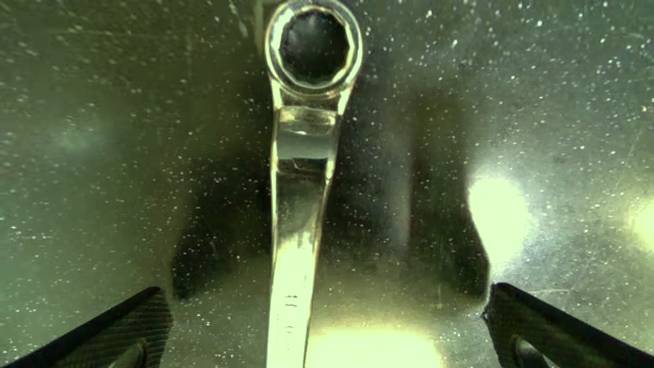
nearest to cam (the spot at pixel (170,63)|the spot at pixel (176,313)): the spot at pixel (170,63)
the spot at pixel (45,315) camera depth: 10.6 cm
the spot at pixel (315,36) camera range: 8.1 cm
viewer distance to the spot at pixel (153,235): 9.8 cm
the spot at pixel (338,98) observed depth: 8.1 cm
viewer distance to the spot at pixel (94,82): 8.6 cm
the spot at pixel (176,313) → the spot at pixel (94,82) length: 7.2 cm
